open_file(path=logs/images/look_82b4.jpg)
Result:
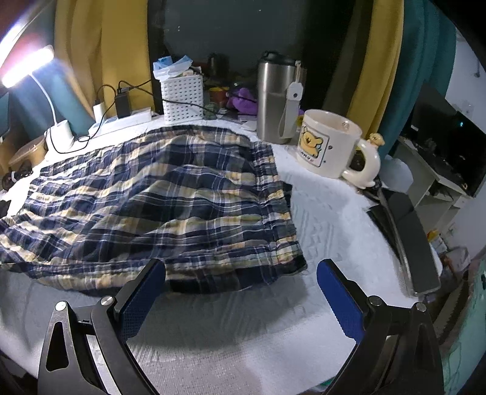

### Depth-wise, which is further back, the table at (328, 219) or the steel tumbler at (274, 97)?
The steel tumbler.

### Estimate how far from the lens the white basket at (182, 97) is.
Its depth is about 35.1cm.

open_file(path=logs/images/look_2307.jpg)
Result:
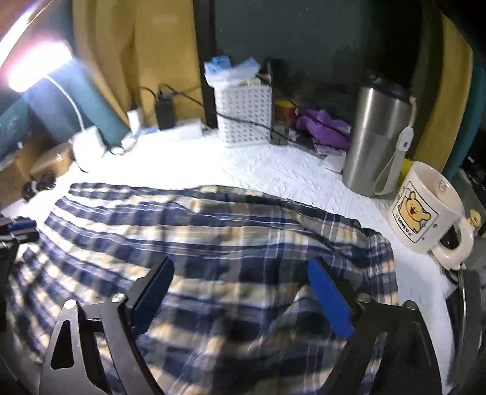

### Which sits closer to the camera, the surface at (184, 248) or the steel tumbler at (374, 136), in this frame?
The surface at (184, 248) is closest.

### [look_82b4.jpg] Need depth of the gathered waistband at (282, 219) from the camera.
It's 15.4cm away.

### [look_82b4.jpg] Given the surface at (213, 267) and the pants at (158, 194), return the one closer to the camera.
Closer: the surface at (213, 267)

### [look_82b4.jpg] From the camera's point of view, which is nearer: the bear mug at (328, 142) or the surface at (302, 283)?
The surface at (302, 283) is the nearer one.

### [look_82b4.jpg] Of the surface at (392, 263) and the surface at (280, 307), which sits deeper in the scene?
The surface at (392, 263) is further.

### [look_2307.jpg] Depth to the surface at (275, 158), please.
Roughly 30.5cm.

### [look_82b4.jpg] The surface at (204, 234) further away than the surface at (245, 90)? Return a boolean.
False

